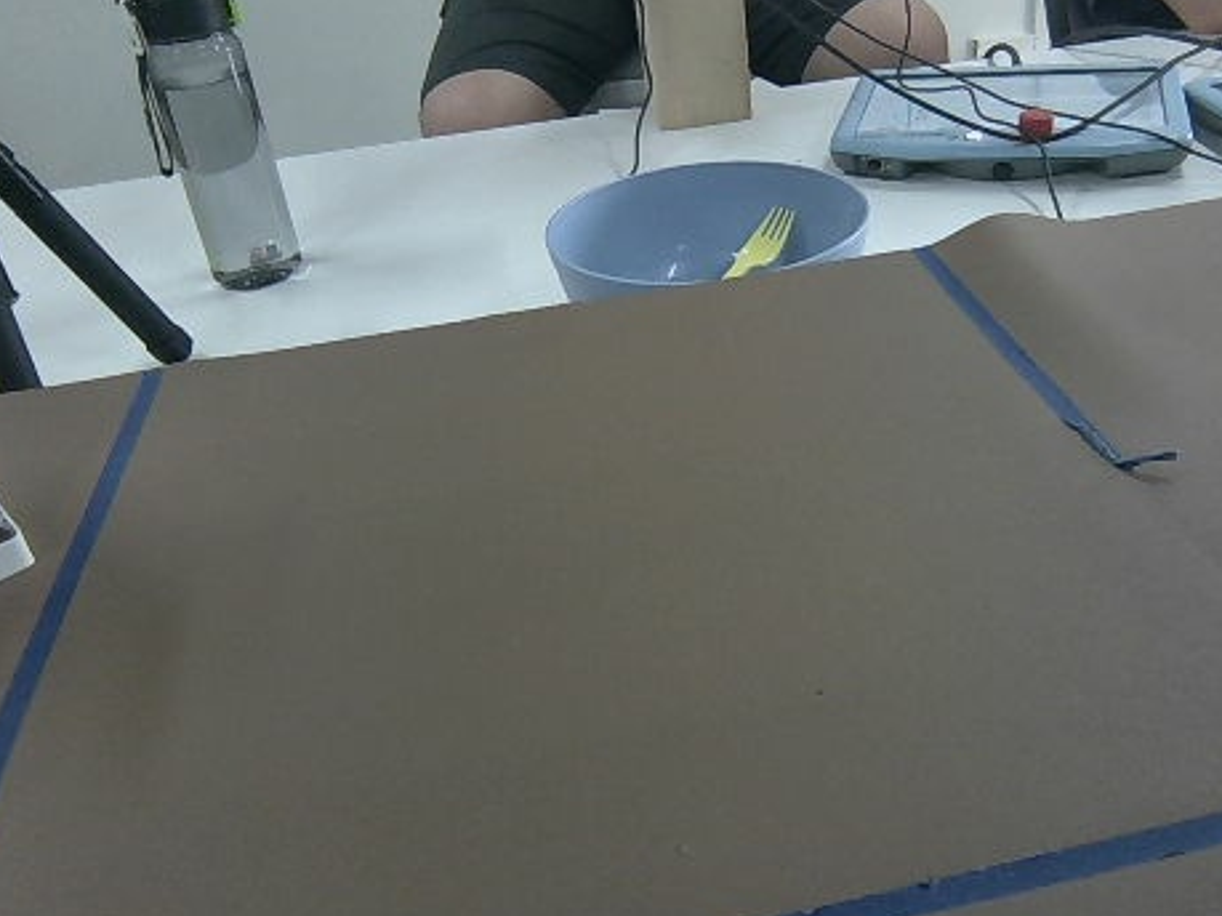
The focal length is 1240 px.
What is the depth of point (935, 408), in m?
0.47
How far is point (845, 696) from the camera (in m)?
0.38
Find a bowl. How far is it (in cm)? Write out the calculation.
Position in the image: (669, 227)
Edges: (550, 245), (863, 199)
Size in pixels = √((863 - 550)² + (245 - 199)²) = 316 px
Physical size ≈ 17.6 cm
Distance = focal length × physical size / size in pixels = 1240 × 17.6 / 316 = 69.1 cm
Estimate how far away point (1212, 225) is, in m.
0.51
